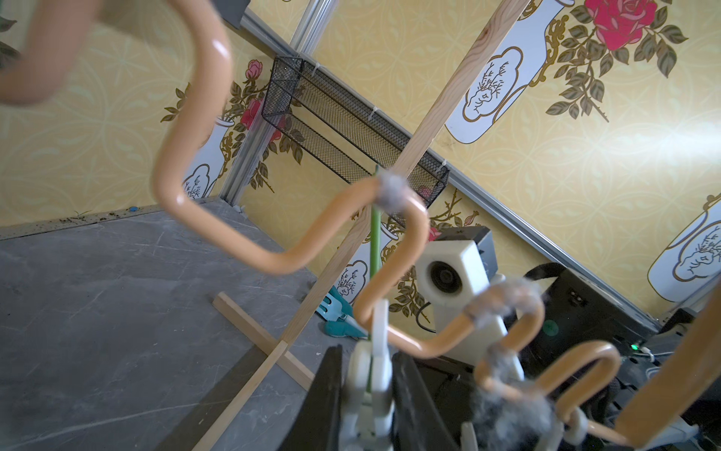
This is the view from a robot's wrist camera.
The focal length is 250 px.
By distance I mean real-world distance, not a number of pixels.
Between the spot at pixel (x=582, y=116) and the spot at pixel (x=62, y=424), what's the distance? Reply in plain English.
Straight line: 35.6 inches.
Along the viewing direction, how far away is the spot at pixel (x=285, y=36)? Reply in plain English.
Its depth is about 23.1 inches.
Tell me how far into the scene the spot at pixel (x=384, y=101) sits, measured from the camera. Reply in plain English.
Somewhere near 24.6 inches.
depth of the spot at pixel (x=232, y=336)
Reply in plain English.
It's about 16.0 inches away.
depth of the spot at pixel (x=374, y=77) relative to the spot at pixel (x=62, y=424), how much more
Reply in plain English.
15.0 inches farther.
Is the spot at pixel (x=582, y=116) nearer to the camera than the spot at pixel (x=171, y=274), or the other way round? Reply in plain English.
The spot at pixel (x=171, y=274), I think.
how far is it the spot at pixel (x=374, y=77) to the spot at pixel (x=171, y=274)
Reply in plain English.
My estimate is 22.8 inches.
